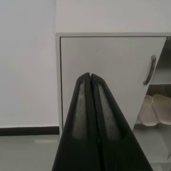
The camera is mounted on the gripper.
Q1. What's the distance to the white cabinet located at x=134, y=15 from the camera position? Write numbers in words.
A1. Forty-eight centimetres

Q2. What's the distance to point x=89, y=40 from the camera position? Write numbers in words.
A2. Forty-one centimetres

Q3. What's the distance to point x=6, y=113 from the camera position? Write numbers in words.
A3. Ninety-two centimetres

Q4. What's the distance to point x=78, y=16 from the camera position? Write numbers in words.
A4. Forty-six centimetres

Q5. What's the distance to point x=122, y=59 from the camera position? Write numbers in words.
A5. Forty-five centimetres

Q6. What's the distance to point x=151, y=8 from the camera position? Write numbers in words.
A6. Fifty-three centimetres

